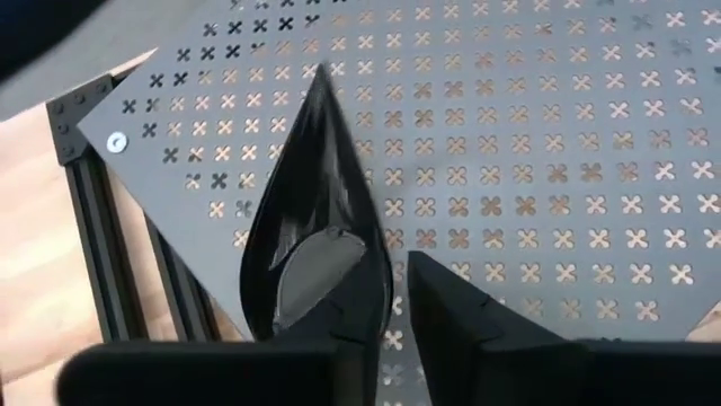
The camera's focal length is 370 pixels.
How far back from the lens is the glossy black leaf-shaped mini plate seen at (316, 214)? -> That's 12.2 centimeters.
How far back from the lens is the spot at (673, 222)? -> That's 12.1 centimeters.
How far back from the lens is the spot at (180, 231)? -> That's 14.3 centimeters.
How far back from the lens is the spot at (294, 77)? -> That's 14.9 centimeters.
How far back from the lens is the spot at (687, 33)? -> That's 13.3 centimeters.
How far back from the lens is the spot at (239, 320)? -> That's 13.1 centimeters.
